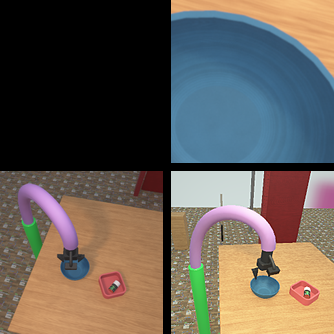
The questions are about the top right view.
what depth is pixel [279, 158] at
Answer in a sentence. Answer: In this image, the depth of pixel [279, 158] is roughly 19.4 centimeters.
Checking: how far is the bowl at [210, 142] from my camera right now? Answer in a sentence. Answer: The bowl at [210, 142] is at a depth of 19.7 centimeters.
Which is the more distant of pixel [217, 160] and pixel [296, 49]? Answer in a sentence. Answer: Of pixel [217, 160] and pixel [296, 49], the more remote from the camera is pixel [217, 160].
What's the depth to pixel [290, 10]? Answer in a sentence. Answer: From the look of it, pixel [290, 10] is 18.5 centimeters from the camera.
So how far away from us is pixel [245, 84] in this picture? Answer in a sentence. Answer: Pixel [245, 84] lies at roughly 18.8 centimeters from the camera.
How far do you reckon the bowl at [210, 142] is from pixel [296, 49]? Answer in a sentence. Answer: The bowl at [210, 142] and pixel [296, 49] sit about 10.2 centimeters from each other.
